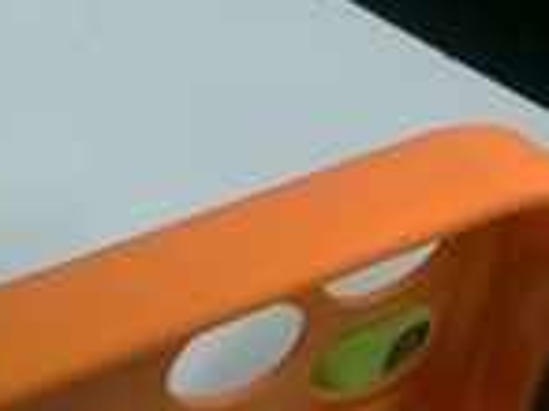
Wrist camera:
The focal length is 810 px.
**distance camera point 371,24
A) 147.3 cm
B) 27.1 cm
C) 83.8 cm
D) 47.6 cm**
D

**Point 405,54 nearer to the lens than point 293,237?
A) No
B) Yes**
A

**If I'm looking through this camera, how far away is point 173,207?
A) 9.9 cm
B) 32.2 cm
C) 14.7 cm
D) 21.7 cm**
B

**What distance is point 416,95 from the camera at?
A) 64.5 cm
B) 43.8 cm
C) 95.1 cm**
B

